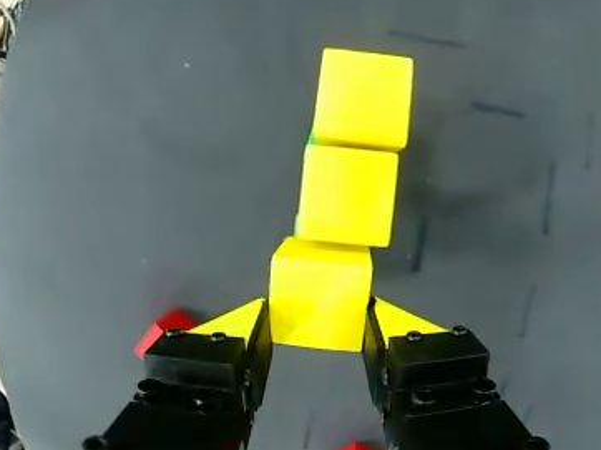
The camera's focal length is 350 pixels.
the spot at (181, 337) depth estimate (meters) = 0.078
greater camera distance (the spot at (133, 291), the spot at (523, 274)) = spot at (133, 291)
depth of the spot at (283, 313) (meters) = 0.107
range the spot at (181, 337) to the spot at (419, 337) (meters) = 0.055
